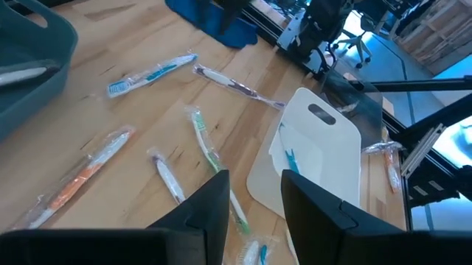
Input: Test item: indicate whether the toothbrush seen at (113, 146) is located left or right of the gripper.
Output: left
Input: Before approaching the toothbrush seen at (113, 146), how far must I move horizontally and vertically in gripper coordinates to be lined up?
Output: left by 158mm and down by 55mm
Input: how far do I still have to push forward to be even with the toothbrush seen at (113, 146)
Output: about 164mm
